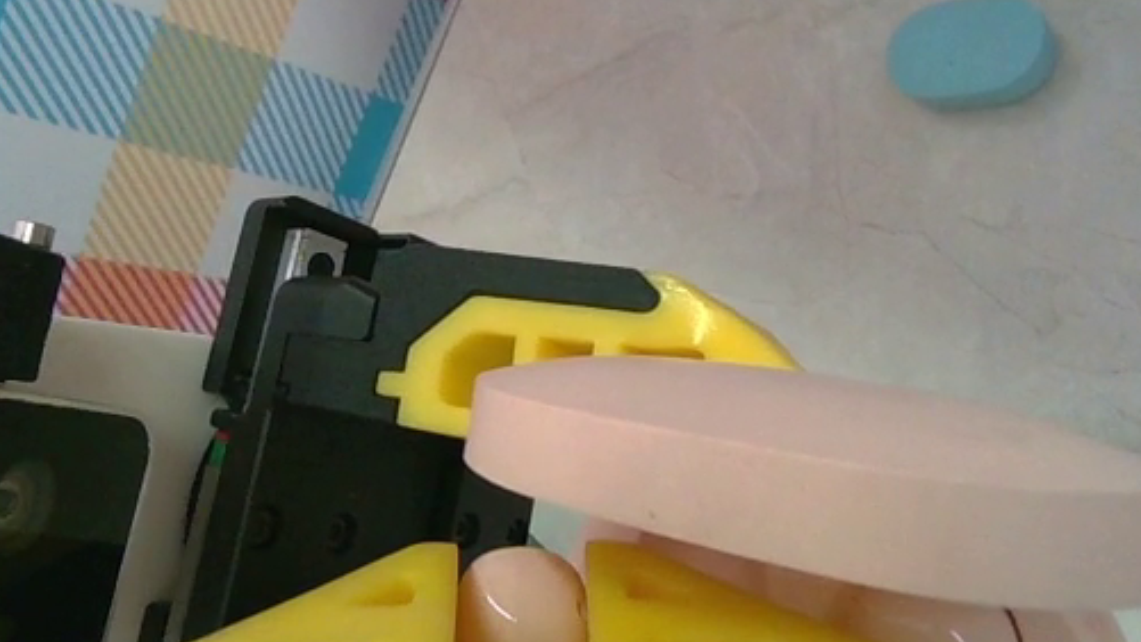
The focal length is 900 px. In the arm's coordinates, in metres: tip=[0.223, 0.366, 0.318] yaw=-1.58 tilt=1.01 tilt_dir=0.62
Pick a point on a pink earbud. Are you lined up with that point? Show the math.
Pink earbud: pixel (522, 638)
Spot straight below the gripper: (1134, 541)
Gap right in the image ≈ 0.010 m, after correcting for the viewing angle (in raw pixels, the point is left of the landing spot)
Gap up in the image ≈ -0.003 m
Image right, in the arm's axes = (cos(yaw), sin(yaw)) = (cos(-1.58), sin(-1.58)) = (-0.009, -1.000)
Image up, in the arm's axes = (-sin(yaw), cos(yaw)) = (1.000, -0.009)
Move = gap right × image right + gap up × image up = 0.010 × (-0.009, -1.000) + (-0.003) × (1.000, -0.009) = (-0.003, -0.010) m
Target = tip + move = (0.223, 0.366) + (-0.003, -0.010) = (0.220, 0.356) m
Length of the move = √((-0.003)² + (-0.010)²) = 0.010 m
Lined up (within 0.02 m)? 0.010 < 0.02, so yes
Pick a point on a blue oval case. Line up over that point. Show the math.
Blue oval case: pixel (973, 55)
Spot straight below the gripper: (1134, 541)
Gap right in the image ≈ -0.015 m
Gap up in the image ≈ 0.180 m
Image right, in the arm's axes = (cos(yaw), sin(yaw)) = (cos(-1.58), sin(-1.58)) = (-0.009, -1.000)
Image up, in the arm's axes = (-sin(yaw), cos(yaw)) = (1.000, -0.009)
Move = gap right × image right + gap up × image up = -0.015 × (-0.009, -1.000) + 0.180 × (1.000, -0.009) = (0.180, 0.013) m
Target = tip + move = (0.223, 0.366) + (0.180, 0.013) = (0.403, 0.379) m
Length of the move = √(0.180² + 0.013²) = 0.180 m
Already lined up (within 0.02 m)? 0.180 ≥ 0.02, so no
